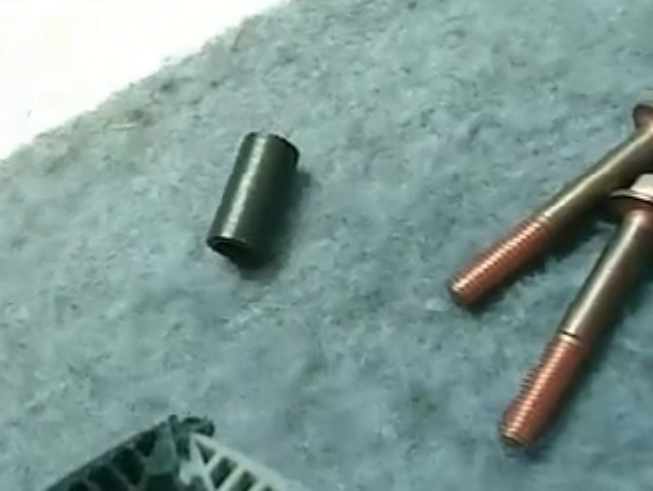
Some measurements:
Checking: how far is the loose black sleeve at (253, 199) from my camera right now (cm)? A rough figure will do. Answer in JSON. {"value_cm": 25}
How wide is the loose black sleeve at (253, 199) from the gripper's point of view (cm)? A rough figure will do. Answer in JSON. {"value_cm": 2}
